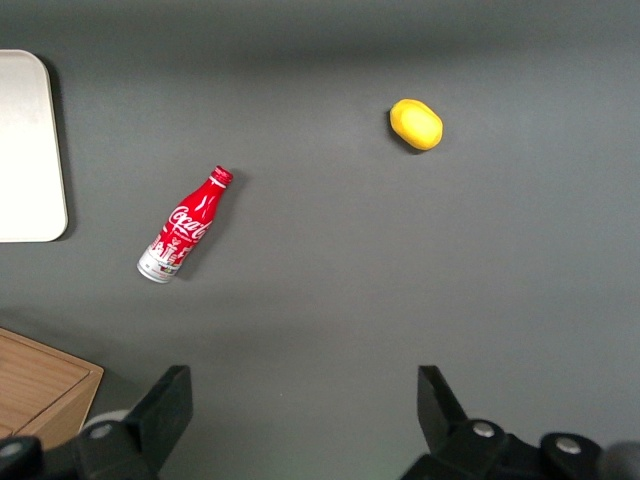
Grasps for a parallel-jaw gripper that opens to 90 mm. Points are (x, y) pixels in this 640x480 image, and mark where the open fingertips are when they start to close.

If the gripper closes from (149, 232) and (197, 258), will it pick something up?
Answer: Yes

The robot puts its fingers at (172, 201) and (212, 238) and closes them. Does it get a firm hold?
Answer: Yes

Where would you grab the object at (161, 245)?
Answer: [[168, 209], [208, 241]]

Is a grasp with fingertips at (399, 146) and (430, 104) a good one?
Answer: Yes

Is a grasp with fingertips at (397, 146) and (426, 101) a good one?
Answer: Yes

